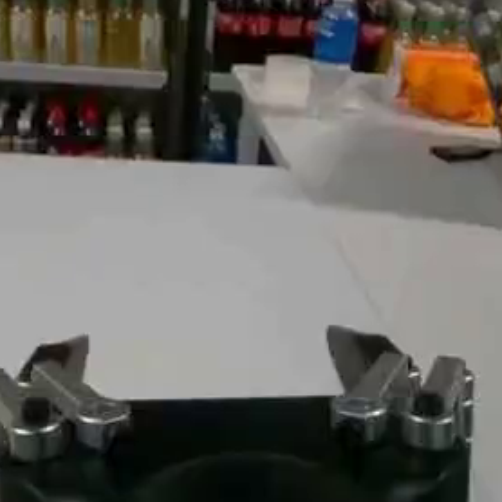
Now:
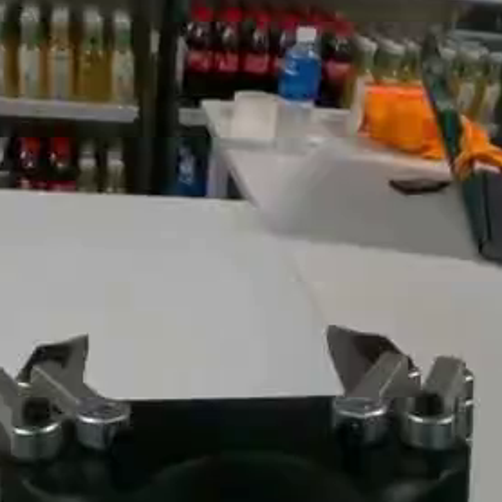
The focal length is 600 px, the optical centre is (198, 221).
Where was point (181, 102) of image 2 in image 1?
[211, 66]
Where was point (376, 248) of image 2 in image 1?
[418, 217]
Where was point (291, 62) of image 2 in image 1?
[328, 24]
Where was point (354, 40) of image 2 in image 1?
[391, 2]
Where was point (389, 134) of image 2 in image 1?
[429, 99]
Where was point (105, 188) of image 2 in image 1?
[134, 155]
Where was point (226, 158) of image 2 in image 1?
[258, 123]
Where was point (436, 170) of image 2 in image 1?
[481, 137]
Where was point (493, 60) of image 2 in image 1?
out of view
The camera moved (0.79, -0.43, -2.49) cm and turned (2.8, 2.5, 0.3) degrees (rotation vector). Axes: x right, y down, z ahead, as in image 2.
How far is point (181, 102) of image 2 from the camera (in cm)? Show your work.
Match in image 1: (211, 66)
Lens distortion: small
Corrected for the turn = (211, 66) rotated by (-2.8, -2.5, -0.3) degrees = (184, 97)
Disparity in y = 97 − 102 = -5 px, too small to triangulate
Depth by eye ≈ 139.8 cm
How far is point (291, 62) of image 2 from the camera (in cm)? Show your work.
Match in image 1: (328, 24)
Lens distortion: small
Corrected for the turn = (328, 24) rotated by (-2.8, -2.5, -0.3) degrees = (298, 57)
Disparity in x = 298 − 291 = 7 px, too small to triangulate
Depth by eye ≈ 98.1 cm
